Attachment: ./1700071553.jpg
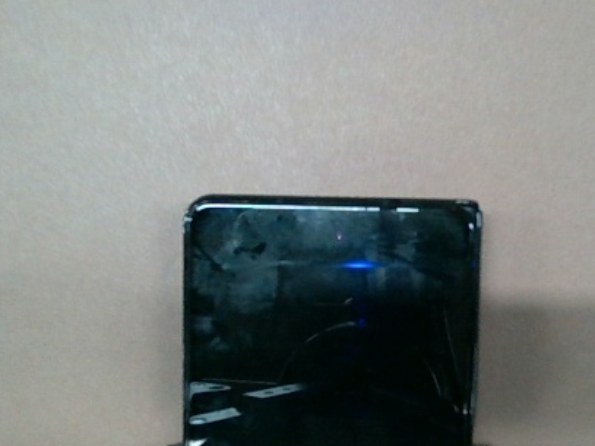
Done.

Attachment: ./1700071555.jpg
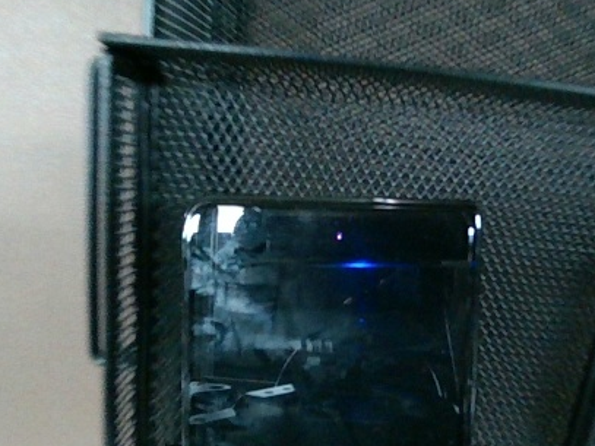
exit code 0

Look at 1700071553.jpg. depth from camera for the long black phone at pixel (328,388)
Roughly 126 millimeters.
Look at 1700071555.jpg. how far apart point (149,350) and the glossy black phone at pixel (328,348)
Roughly 75 millimeters.
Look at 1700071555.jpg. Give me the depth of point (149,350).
Its depth is about 180 millimeters.
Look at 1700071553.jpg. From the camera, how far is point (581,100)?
It's about 140 millimeters away.
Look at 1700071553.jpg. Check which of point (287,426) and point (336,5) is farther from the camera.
Point (336,5) is farther.
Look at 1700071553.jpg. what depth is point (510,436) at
Estimated at 142 millimeters.
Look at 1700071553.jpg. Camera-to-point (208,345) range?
I'd say 132 millimeters.
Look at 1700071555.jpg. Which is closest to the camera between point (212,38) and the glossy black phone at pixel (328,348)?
The nearer one is the glossy black phone at pixel (328,348).
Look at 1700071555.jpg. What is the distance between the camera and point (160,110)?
About 168 millimeters from the camera.
